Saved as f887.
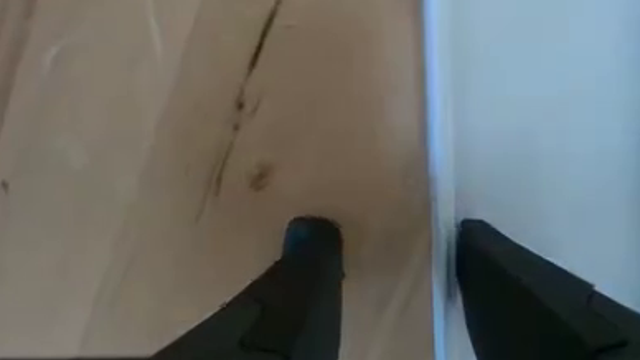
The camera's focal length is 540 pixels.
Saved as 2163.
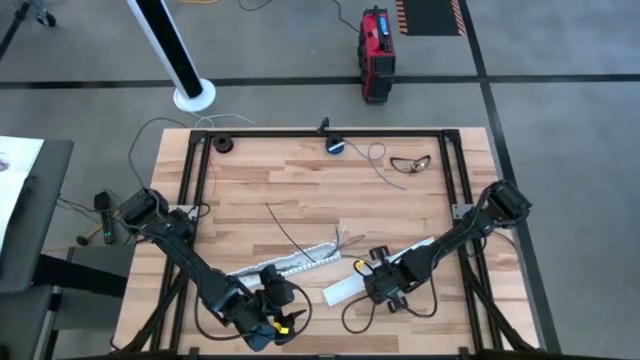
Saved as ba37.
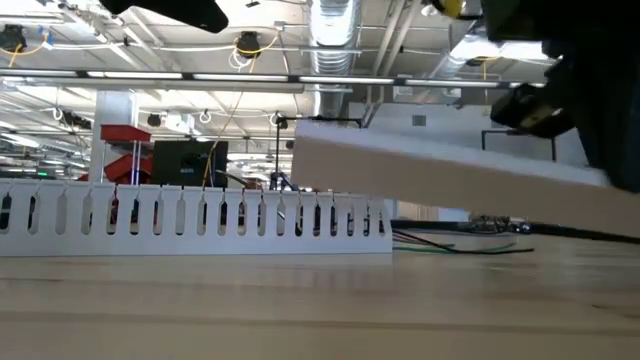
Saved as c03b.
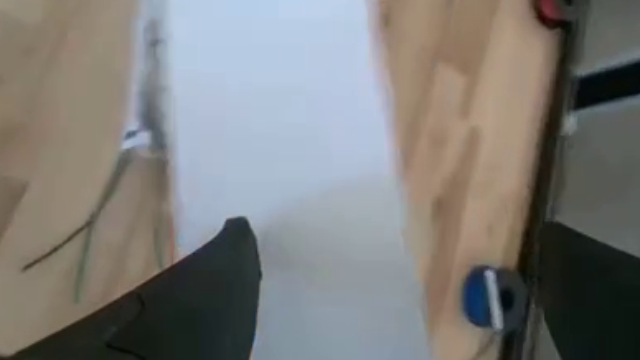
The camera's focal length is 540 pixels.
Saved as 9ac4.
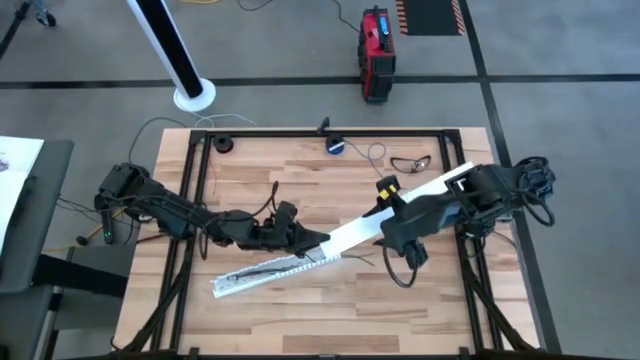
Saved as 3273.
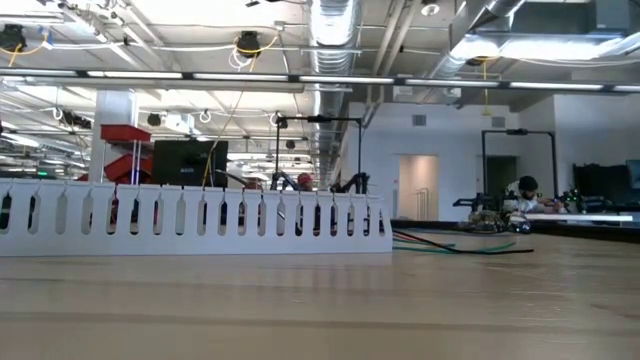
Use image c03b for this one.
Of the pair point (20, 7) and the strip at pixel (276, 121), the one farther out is point (20, 7).
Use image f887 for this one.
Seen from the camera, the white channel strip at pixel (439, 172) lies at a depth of 9.5cm.
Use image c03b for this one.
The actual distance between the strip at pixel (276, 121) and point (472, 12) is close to 58.4cm.
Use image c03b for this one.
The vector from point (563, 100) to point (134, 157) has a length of 53.9cm.
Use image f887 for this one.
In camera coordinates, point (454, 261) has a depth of 10.3cm.
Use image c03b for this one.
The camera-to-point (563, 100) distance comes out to 68.1cm.
